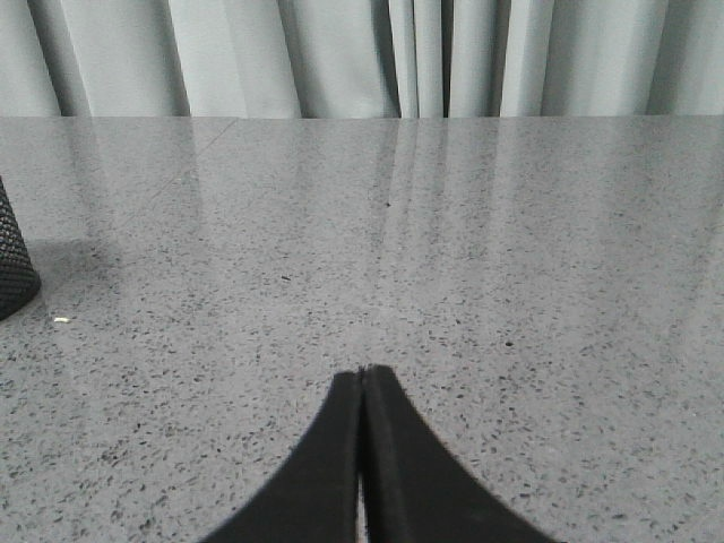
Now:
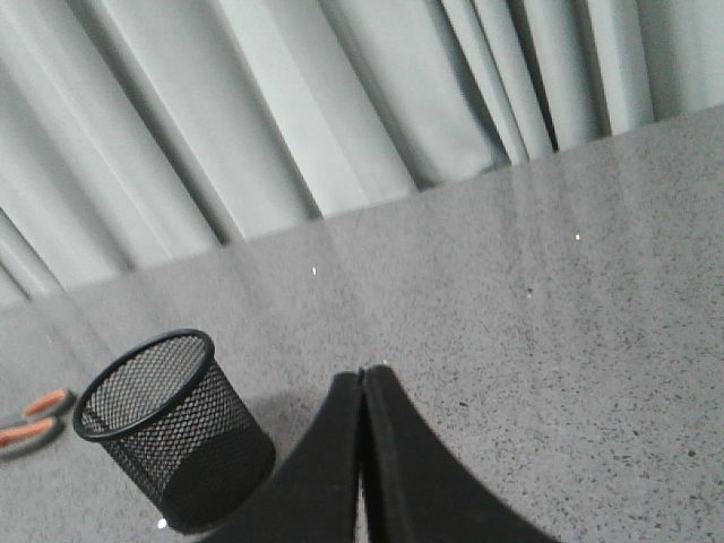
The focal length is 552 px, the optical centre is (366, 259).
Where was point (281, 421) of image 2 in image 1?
[60, 264]
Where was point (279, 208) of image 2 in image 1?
[144, 93]
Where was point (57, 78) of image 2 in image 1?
out of view
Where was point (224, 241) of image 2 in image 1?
[66, 110]
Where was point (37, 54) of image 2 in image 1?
out of view
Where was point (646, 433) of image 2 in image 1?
[465, 327]
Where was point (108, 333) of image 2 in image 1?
out of view
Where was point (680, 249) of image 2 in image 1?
[537, 201]
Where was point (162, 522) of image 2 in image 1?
out of view
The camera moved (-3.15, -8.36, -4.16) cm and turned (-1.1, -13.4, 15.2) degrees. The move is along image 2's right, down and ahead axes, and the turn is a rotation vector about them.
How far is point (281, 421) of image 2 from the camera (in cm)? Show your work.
Same point in image 1: (60, 264)
Lens distortion: small
With the camera's turn undone = (60, 264) rotated by (1.1, 13.4, -15.2) degrees = (220, 310)
Shift in y = 310 - 421 = -111 px
Pixels from centre = 310 - 259 = 51 px
Depth = (focal length * move down - pixels from centre * move ahead) / shift = (552 * (-8.36) - 51 * (-4.16)) / (-111) = (-4614.72 - (-212.16)) / (-111) = -4402.56 / (-111) = 39.7 cm
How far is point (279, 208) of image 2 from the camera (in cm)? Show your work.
Same point in image 1: (144, 93)
Lens distortion: small
With the camera's turn undone = (144, 93) rotated by (1.1, 13.4, -15.2) degrees = (248, 137)
Shift in y = 137 - 208 = -71 px
Pixels from centre = 137 - 259 = -122 px
Depth = (focal length * move down - pixels from centre * move ahead) / shift = (552 * (-8.36) - (-122) * (-4.16)) / (-71) = (-4614.72 - 507.52) / (-71) = -5122.24 / (-71) = 72.1 cm
